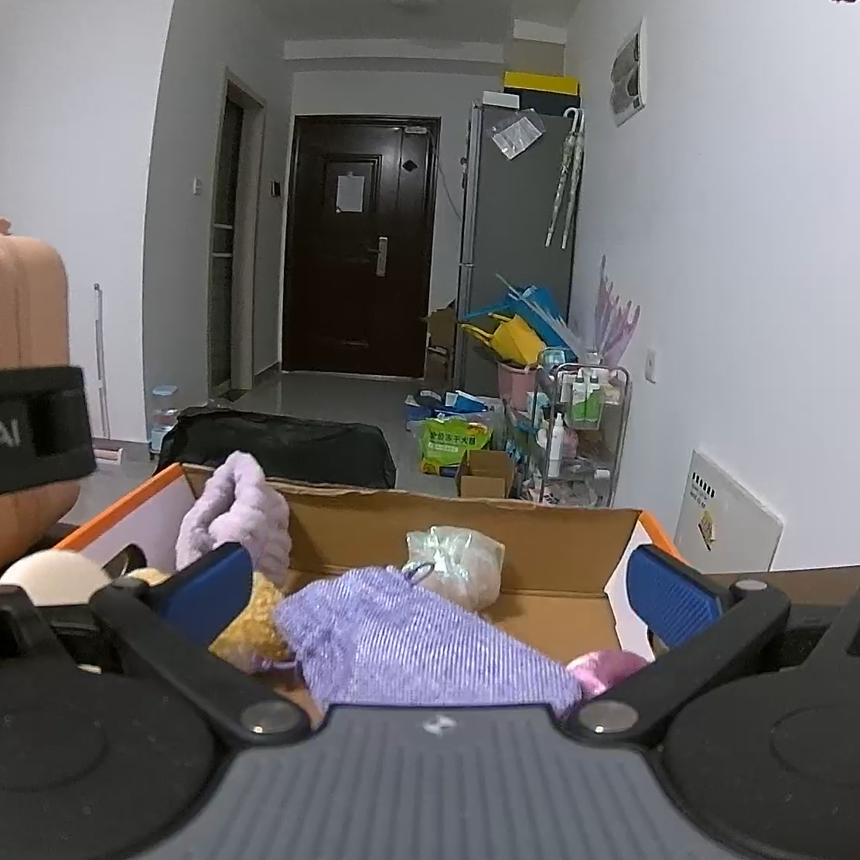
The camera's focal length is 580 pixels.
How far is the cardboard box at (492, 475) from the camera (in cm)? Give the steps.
True size ~ 21.0 cm
Edges: (457, 475), (515, 475)
Size in the image = 515 - 457 = 58 px
Distance = focal length * true size / size in the image = 580 * 21.0 / 58 = 210.0 cm
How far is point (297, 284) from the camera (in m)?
4.443
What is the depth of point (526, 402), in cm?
228.0
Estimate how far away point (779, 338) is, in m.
0.933
